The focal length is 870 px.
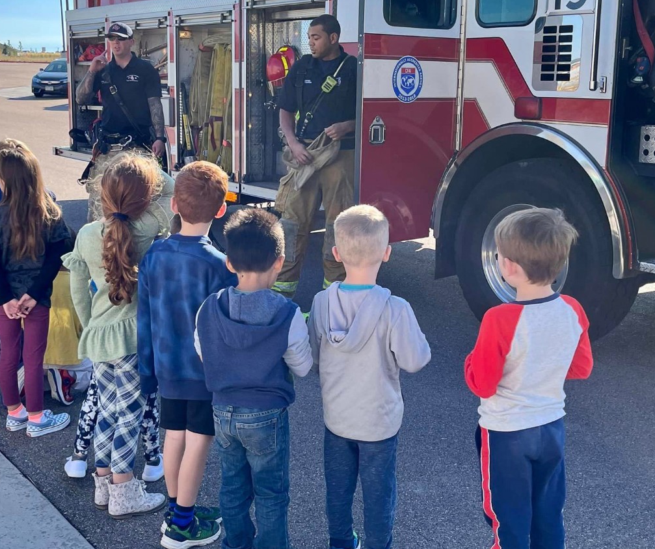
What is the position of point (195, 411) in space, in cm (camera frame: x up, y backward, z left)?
(-49, -310, 47)

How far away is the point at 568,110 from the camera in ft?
16.5

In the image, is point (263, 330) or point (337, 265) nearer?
point (263, 330)

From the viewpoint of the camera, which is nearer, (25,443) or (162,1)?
(25,443)

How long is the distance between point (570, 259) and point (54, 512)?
3.18m

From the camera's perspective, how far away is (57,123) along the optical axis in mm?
21734

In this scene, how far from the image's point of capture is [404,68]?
18.4 ft

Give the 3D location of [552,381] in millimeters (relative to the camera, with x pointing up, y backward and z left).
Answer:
(-314, -2532, -661)

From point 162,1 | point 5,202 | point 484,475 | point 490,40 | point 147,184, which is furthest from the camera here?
point 162,1

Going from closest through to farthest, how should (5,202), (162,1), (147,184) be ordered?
(147,184)
(5,202)
(162,1)

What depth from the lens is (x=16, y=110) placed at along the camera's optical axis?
24841 millimetres

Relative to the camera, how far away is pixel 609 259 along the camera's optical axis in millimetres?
4945

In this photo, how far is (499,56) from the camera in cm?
545

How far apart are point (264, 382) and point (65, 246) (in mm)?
1733

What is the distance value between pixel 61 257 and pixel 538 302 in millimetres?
2135

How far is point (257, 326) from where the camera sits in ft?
8.81

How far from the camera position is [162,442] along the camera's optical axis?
412 cm

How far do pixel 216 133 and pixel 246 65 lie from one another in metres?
1.15

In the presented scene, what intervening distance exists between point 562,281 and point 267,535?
292cm

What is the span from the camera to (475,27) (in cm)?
560

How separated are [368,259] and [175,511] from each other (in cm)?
123

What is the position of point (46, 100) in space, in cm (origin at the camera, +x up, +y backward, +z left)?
(575, -2894, 930)

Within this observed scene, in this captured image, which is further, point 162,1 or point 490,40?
point 162,1
